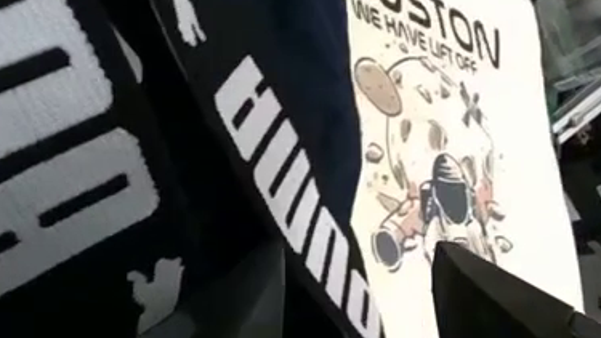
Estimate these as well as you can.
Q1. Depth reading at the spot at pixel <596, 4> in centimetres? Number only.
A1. 40.1

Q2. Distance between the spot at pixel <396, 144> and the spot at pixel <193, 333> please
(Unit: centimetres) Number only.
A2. 19.8

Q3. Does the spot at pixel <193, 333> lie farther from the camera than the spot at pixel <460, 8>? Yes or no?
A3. No

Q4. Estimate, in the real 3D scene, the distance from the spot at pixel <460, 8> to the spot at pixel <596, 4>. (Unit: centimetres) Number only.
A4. 13.7

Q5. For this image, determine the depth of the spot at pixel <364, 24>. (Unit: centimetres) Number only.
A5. 25.8

